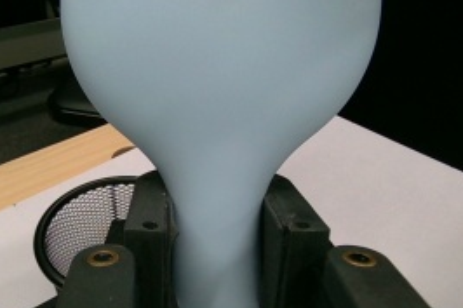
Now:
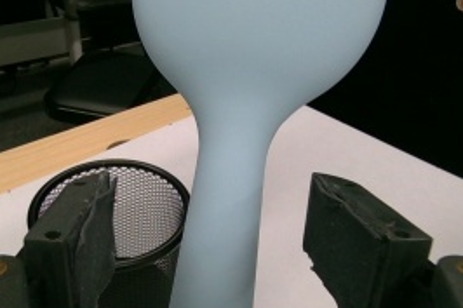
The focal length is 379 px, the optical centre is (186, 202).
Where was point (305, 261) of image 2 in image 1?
hidden
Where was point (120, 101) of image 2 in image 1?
hidden
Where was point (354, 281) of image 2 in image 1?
on the gripper
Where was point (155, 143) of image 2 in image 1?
hidden
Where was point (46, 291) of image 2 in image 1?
on the gripper
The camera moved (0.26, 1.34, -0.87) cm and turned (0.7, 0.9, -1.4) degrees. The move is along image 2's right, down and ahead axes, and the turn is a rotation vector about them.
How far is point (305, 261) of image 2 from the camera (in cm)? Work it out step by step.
Same point in image 1: hidden, so can't triangulate
Depth ≈ 31.8 cm
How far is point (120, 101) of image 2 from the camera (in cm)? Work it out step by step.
Same point in image 1: hidden, so can't triangulate
Depth ≈ 97.2 cm
